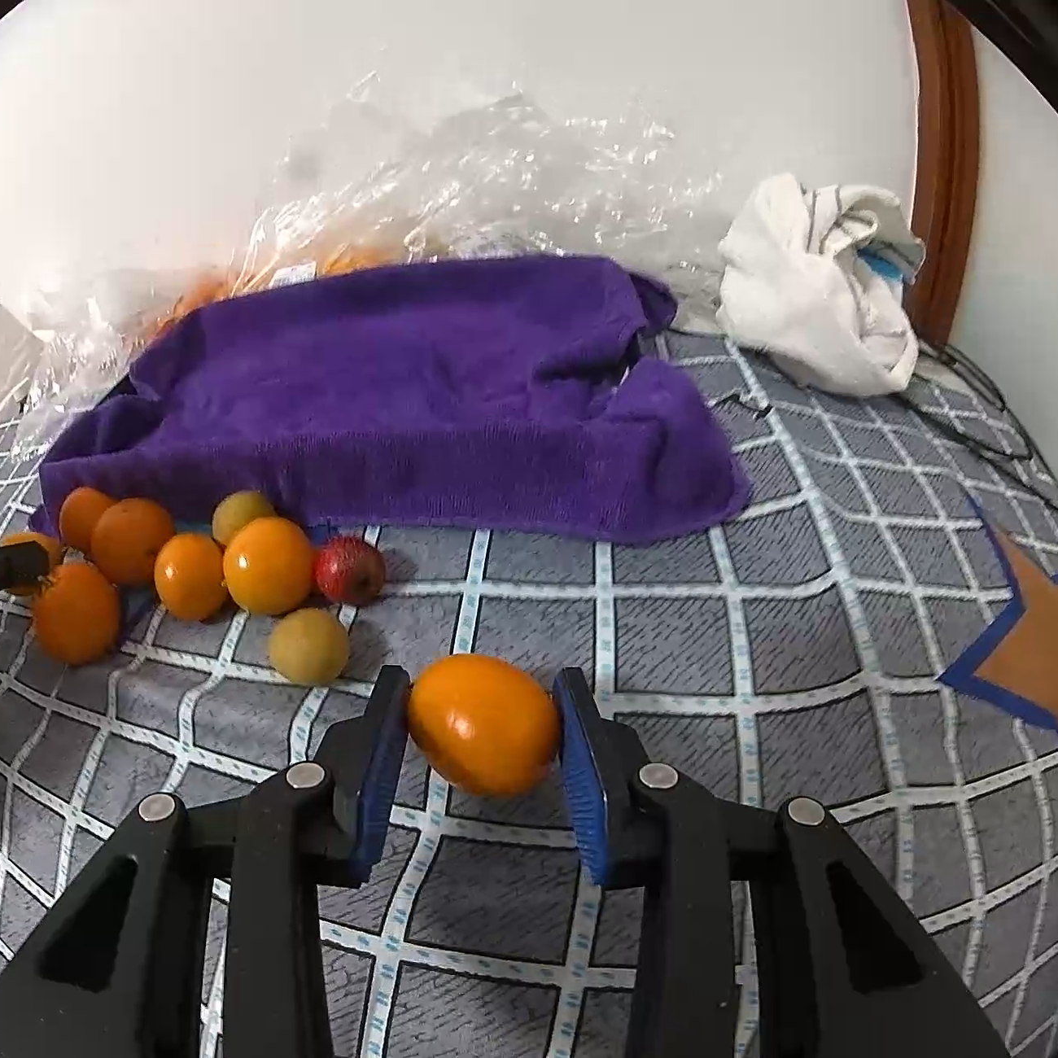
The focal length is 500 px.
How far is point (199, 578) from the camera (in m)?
0.16
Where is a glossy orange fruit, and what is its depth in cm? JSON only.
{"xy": [188, 567], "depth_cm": 15.9}
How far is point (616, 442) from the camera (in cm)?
15.6
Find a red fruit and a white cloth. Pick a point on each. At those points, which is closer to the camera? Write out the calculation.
Red fruit: pixel (347, 567), depth ≈ 15.9 cm
White cloth: pixel (798, 291), depth ≈ 19.9 cm
Compare the depths: 15.9 < 19.9
Closer: red fruit
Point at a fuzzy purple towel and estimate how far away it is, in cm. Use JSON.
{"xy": [455, 391], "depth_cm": 24.0}
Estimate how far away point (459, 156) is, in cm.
34.1
